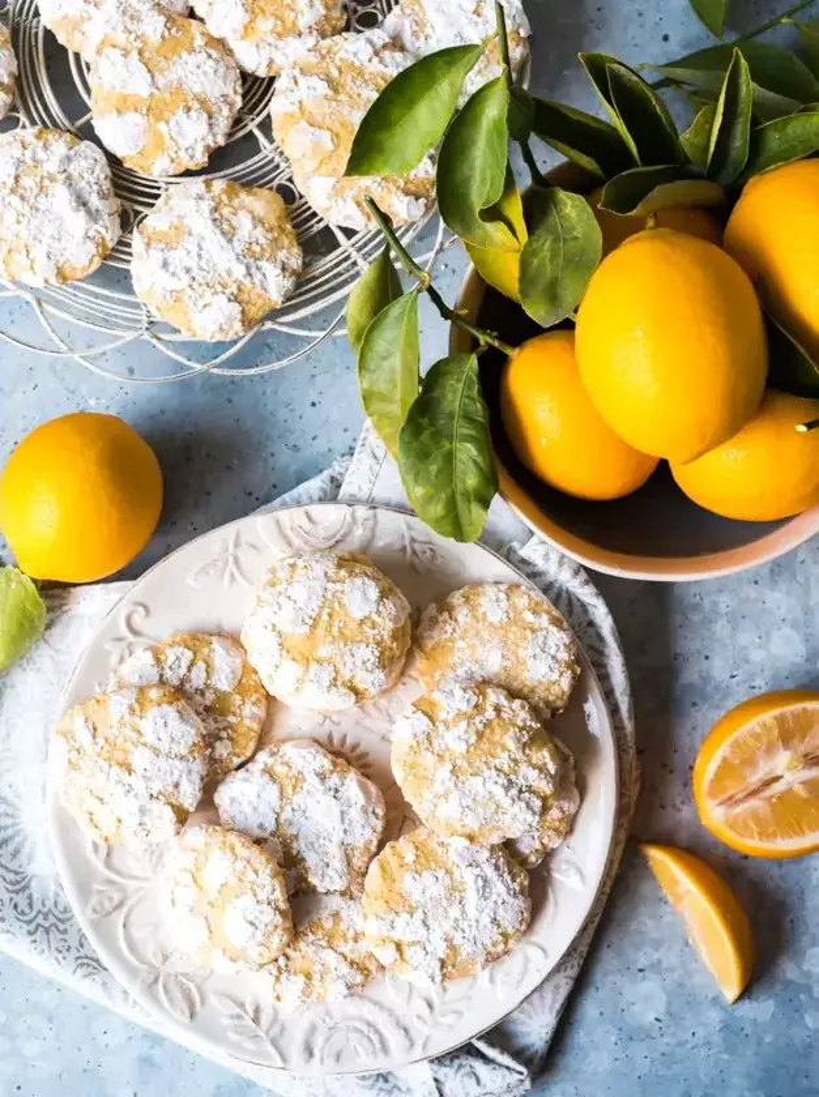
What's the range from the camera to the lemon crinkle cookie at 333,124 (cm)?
64.3 centimetres.
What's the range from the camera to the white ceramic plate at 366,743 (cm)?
66.4 centimetres.
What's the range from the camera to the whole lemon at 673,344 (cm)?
48.3 centimetres.
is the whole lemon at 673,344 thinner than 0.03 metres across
No.
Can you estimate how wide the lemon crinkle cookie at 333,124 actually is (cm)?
5.7 centimetres.
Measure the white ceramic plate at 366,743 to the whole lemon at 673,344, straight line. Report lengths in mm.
241 millimetres.
